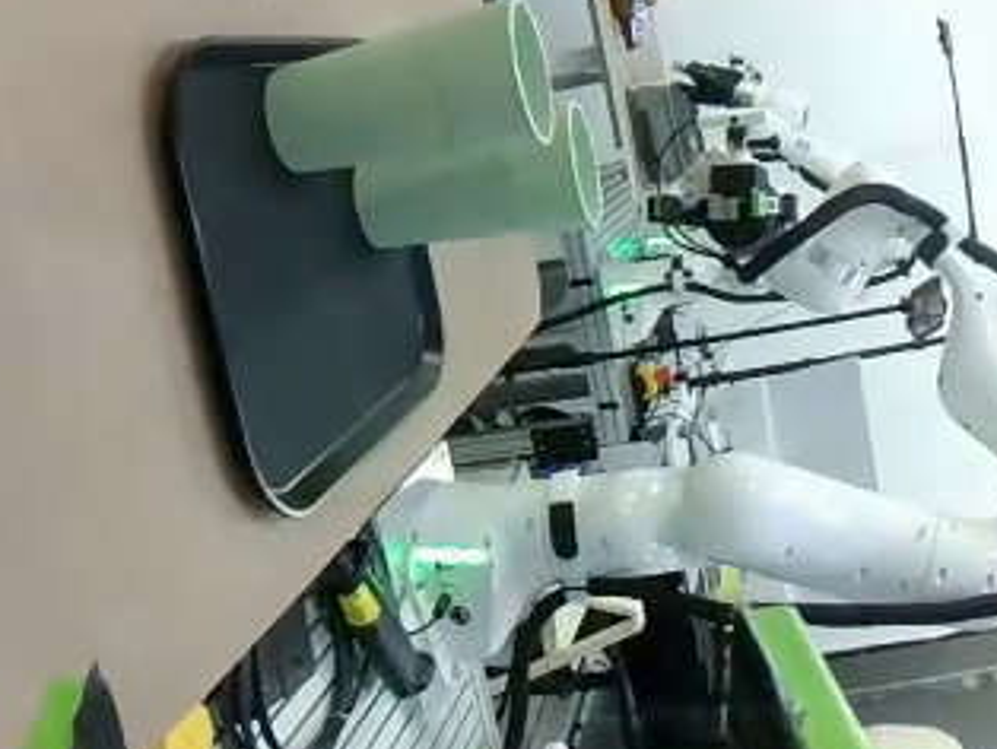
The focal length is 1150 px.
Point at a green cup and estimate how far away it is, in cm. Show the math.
Pixel: (458, 84)
Endpoints: (399, 31), (415, 157)
Size in the image = √((415 − 399)² + (157 − 31)²) = 127 px
Physical size ≈ 7.3 cm
Depth = focal length × physical size ÷ size in the image = 1150 × 7.3 ÷ 127 = 66.1 cm
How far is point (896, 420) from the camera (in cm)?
335.7
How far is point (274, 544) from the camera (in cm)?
59.7
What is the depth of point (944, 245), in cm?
114.7
